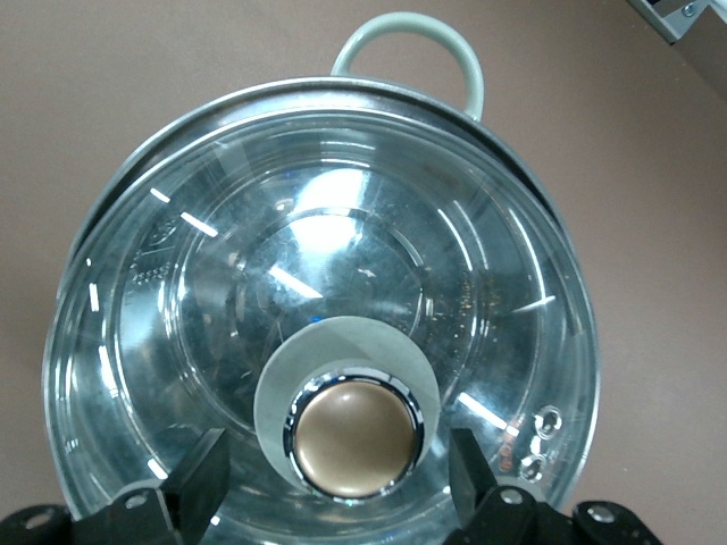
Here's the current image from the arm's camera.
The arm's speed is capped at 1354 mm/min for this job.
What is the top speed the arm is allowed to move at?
1354 mm/min
how far the bronze-coloured knob at x=353, y=437 from the spot at pixel x=654, y=529
Use cm. Leave out the unit.
42.1
In this picture, how far from the camera is the bronze-coloured knob at x=353, y=437 (cm)? Leave out the unit.
13.4
What's the z-distance of the spot at pixel x=629, y=418 from the camera (cm)? Leave out the unit.
38.2
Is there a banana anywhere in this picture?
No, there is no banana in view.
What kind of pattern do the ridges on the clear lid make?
Concentric rings
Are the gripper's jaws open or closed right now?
Open
depth of the spot at pixel x=654, y=529
Use cm. Leave out the unit.
40.1
